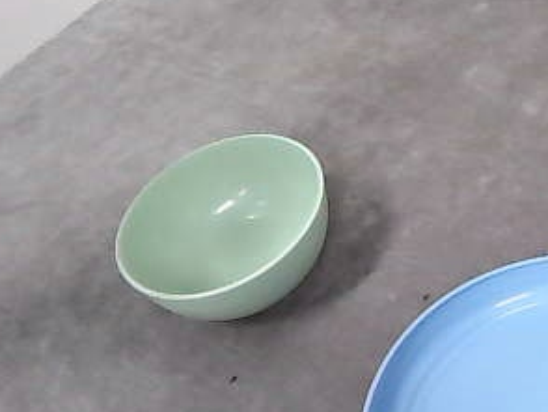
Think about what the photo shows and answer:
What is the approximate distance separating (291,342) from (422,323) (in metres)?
0.09

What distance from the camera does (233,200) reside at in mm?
602

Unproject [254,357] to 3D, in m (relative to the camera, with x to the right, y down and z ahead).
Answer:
(-0.012, 0.089, 0.496)

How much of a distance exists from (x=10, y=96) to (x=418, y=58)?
0.40 m

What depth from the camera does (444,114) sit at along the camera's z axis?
0.59m

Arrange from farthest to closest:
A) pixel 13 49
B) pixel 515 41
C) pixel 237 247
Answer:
pixel 13 49 > pixel 515 41 > pixel 237 247

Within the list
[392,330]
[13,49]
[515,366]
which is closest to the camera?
[515,366]

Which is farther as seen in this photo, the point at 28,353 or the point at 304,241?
the point at 28,353

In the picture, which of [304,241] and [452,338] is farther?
[304,241]

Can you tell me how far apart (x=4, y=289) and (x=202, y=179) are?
6.48 inches

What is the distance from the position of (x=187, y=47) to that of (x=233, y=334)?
34.9 cm

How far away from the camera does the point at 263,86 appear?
696mm

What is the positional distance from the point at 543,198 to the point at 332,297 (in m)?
0.14

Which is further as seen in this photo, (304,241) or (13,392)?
(13,392)

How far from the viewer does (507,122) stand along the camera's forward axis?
22.01 inches

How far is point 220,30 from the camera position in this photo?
0.78 meters

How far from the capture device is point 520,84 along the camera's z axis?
1.904ft

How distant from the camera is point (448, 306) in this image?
0.44m

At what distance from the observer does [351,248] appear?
53.1cm

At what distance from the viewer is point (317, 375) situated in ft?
1.54

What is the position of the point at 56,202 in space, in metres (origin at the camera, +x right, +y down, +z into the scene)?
(-0.168, -0.002, 0.685)

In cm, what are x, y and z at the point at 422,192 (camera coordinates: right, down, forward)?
(9.6, -0.9, 54.2)

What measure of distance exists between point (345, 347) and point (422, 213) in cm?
10.8
